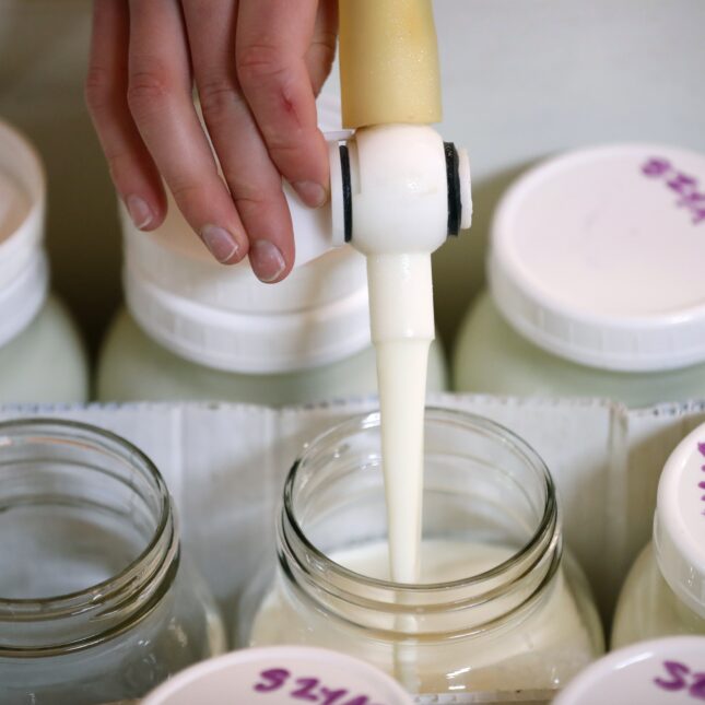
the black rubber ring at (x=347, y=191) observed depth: 50.9 cm
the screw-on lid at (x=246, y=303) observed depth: 59.5 cm
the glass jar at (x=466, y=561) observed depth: 58.9 cm
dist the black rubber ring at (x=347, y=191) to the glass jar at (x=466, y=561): 14.8 cm
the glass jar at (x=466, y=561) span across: 10.3 cm
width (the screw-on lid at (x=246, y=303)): 9.9 cm
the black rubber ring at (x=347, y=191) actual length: 2.9 cm
